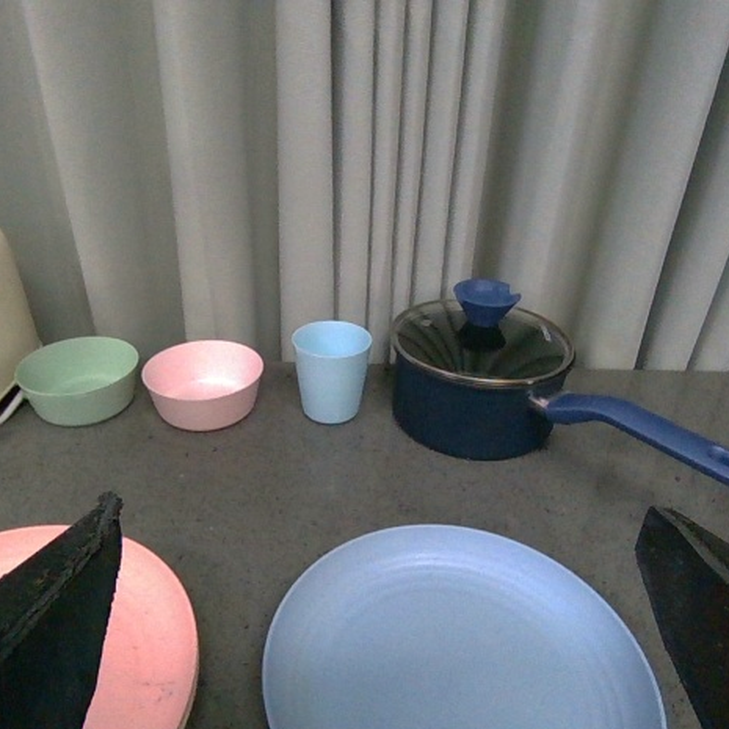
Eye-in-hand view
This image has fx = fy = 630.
- Looking from the gripper camera, is the long handle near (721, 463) or the pink plate near (146, 682) the one farther from the fingertips? Answer in JSON.
- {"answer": "long handle"}
- What is the camera-frame offset (left/right, up/down, forward/back) of the light blue plate near (428, 638) relative to the long handle near (721, 463)? Measure in millimetres. A rough figure will do. Positive means left and down and forward. Answer in JSON.
- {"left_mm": 204, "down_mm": 109, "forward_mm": -24}
